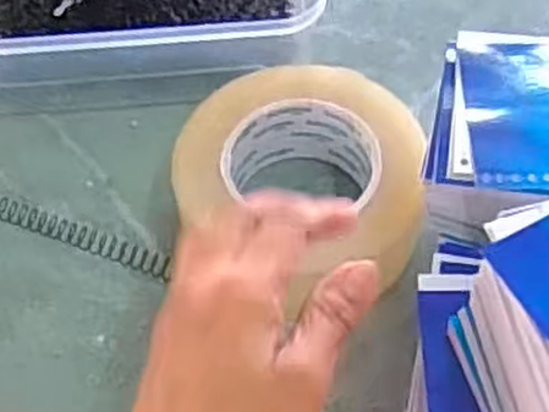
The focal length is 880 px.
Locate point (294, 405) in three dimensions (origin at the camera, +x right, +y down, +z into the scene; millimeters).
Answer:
(7, 67, 297)

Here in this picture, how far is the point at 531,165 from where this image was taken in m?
0.370

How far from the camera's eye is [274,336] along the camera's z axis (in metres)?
0.305

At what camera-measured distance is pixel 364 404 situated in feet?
1.401

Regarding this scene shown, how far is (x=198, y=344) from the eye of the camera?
0.303 meters

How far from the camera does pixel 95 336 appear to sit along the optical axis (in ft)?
1.482

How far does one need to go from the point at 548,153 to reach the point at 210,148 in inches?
6.77

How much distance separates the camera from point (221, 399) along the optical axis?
0.293m

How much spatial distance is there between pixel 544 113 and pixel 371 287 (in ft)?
0.403

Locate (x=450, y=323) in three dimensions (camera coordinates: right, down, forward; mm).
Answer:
(68, 46, 344)

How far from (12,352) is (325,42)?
0.888ft

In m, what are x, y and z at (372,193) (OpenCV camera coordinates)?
(0.049, -0.006, 0.442)

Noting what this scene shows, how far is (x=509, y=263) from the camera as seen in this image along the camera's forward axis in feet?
0.917

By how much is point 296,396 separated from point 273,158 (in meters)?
0.222

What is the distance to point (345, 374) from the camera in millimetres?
434

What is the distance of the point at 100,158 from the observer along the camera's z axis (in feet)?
1.706
